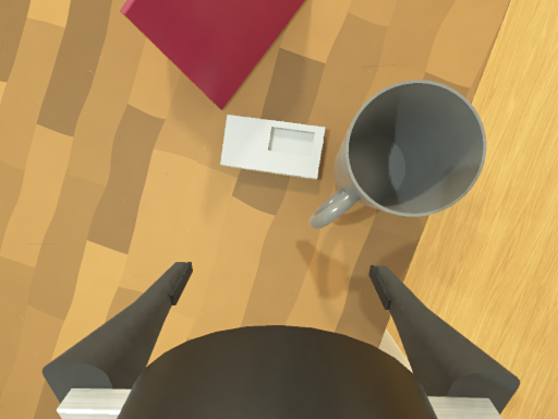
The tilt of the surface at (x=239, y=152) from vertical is 90 degrees.
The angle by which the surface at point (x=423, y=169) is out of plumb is 4 degrees.
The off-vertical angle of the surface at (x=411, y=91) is 3 degrees.
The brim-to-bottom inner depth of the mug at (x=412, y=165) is 0.091 m.
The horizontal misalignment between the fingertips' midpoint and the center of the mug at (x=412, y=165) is 0.097 m.
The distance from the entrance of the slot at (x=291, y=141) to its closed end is 0.006 m.
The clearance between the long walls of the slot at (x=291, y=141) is 0.022 m.
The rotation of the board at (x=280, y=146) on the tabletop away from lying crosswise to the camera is 9 degrees.
